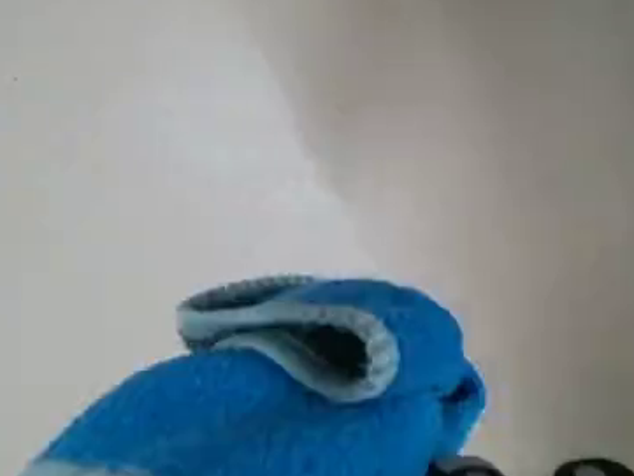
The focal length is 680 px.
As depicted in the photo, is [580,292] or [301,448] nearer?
[301,448]

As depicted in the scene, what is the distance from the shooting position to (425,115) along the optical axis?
1.179 ft

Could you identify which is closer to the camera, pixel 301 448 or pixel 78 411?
pixel 301 448

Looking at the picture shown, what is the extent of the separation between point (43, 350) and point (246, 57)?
0.723 feet

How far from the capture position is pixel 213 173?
0.375 metres

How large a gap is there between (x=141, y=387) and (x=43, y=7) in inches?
11.23

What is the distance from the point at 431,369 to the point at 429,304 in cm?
1.3

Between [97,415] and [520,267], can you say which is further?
[520,267]

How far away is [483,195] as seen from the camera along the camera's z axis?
38.0cm

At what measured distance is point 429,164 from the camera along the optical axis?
371mm

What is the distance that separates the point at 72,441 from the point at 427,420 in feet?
0.190

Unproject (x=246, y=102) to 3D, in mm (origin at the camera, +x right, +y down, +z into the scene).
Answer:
(-37, -71, 358)

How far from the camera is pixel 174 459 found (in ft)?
0.320

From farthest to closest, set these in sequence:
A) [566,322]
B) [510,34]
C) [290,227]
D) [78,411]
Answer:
[78,411], [566,322], [290,227], [510,34]

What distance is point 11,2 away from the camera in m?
0.337

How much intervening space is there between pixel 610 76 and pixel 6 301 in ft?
1.194

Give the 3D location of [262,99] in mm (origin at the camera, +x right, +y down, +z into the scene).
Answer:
(-28, -73, 357)

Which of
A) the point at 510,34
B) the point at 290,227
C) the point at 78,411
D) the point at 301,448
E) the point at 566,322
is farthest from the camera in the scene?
the point at 78,411

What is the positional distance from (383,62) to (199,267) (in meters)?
0.158

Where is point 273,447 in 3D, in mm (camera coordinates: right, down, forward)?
(-6, 30, 101)

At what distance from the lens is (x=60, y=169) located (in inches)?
14.76

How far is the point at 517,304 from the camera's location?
41.0 centimetres

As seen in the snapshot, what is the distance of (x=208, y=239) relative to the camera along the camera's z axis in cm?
39.2
